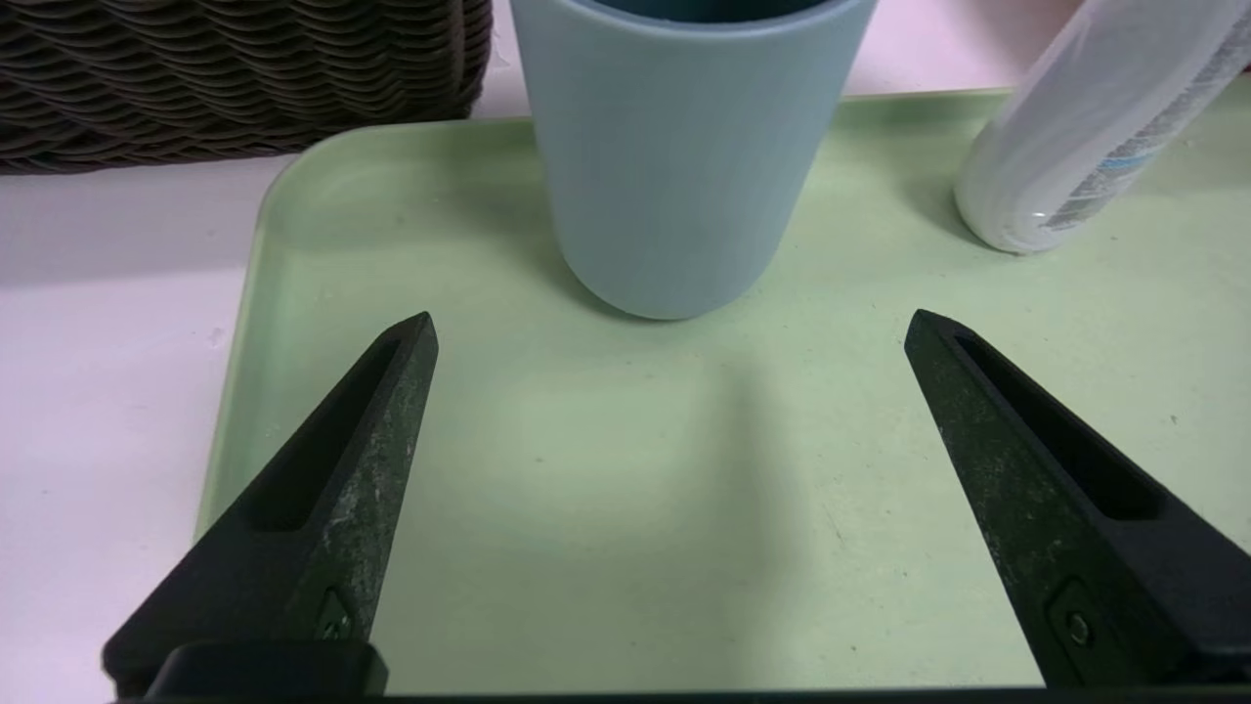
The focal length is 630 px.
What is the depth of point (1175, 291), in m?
0.200
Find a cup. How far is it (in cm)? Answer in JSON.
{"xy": [686, 156], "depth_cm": 12.0}
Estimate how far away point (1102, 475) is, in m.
0.081
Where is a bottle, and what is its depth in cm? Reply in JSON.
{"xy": [1094, 126], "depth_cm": 16.1}
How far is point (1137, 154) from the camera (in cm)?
16.5
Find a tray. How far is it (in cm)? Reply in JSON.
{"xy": [626, 547], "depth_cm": 16.5}
